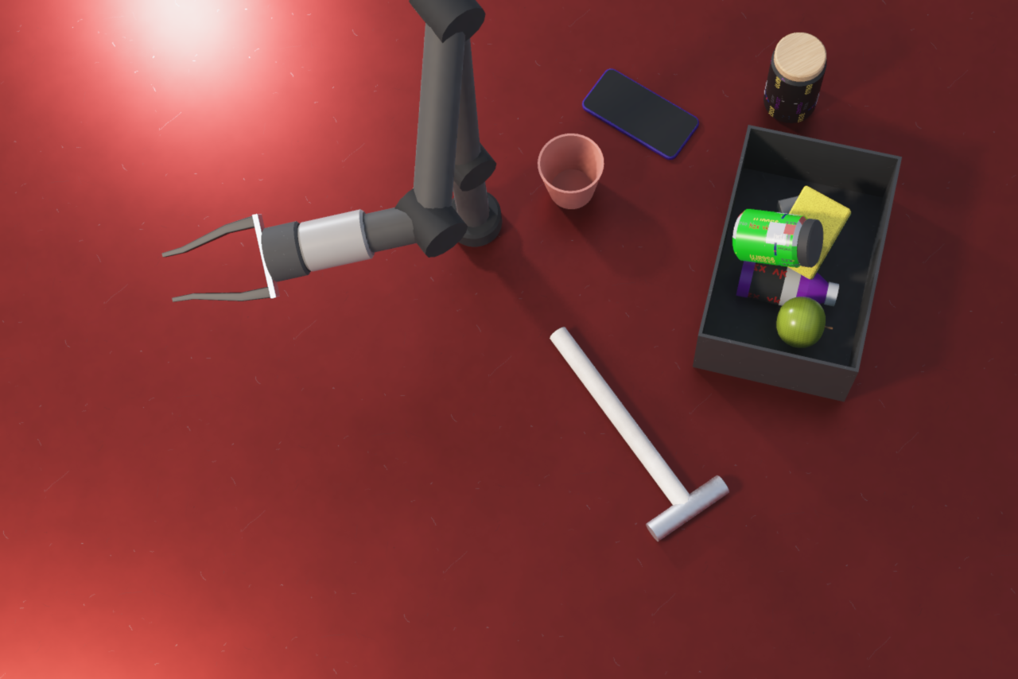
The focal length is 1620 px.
**How long is the jar at [778, 238] please (m)?**
0.11 meters.

**Work out how long the phone is. Measure in m.**
0.15 meters.

**For a two-finger grasp, how wide is the jar at [778, 238] (m)?**
0.06 meters.

